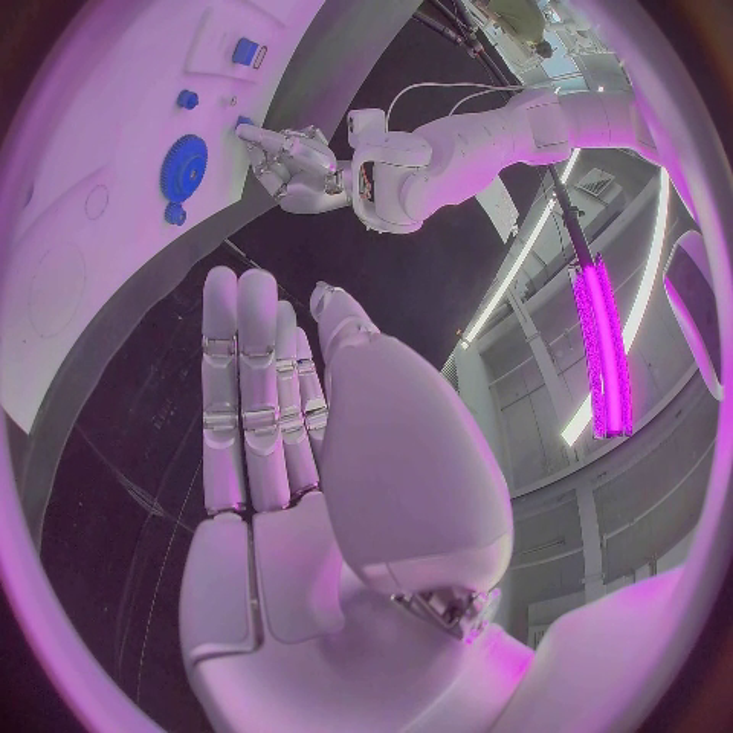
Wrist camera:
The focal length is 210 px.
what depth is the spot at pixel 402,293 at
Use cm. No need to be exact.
104 cm
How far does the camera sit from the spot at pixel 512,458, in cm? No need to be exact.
211 cm
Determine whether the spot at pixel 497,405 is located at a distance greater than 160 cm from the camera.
yep
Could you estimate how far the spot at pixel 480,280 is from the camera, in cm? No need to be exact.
105 cm
